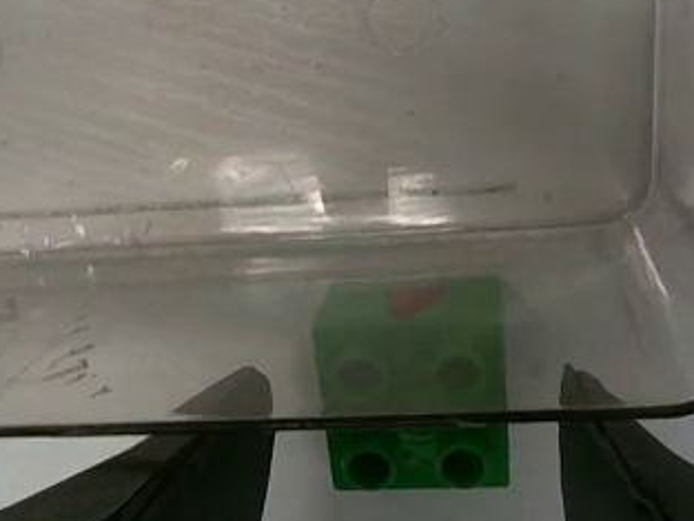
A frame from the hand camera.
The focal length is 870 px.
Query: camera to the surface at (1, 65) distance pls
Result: 15.4 cm
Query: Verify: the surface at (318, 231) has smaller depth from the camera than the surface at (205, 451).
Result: no
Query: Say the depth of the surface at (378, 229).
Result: 15.4 cm
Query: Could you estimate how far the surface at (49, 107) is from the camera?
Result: 15.5 cm
